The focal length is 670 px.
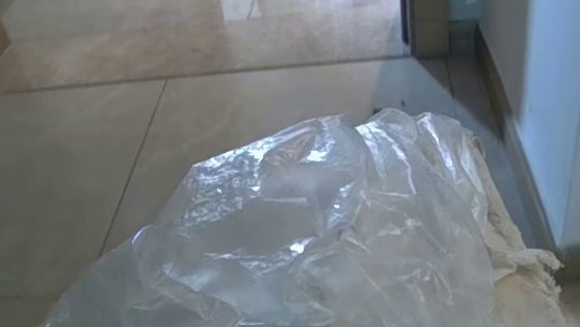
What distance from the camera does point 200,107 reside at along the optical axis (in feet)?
4.625

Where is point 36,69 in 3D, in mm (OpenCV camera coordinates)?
(-587, -218, 1651)

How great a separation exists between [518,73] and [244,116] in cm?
54.6

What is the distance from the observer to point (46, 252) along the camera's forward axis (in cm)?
114.2

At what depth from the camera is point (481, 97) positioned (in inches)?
50.63

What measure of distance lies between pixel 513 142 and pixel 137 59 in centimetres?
91.6

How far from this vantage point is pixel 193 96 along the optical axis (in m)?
1.451

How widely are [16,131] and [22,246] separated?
368mm

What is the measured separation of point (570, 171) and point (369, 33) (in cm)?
81.3

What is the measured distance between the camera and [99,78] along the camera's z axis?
5.143 feet

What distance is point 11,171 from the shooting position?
133.8 cm

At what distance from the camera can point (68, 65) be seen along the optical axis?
1.646 meters

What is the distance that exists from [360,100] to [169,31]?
1.944ft

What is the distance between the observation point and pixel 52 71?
163.0 centimetres

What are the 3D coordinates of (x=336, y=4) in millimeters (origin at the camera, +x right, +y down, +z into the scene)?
(117, -391, 1682)

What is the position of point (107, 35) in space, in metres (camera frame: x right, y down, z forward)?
(-0.448, -0.314, 1.739)

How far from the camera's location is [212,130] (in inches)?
52.79
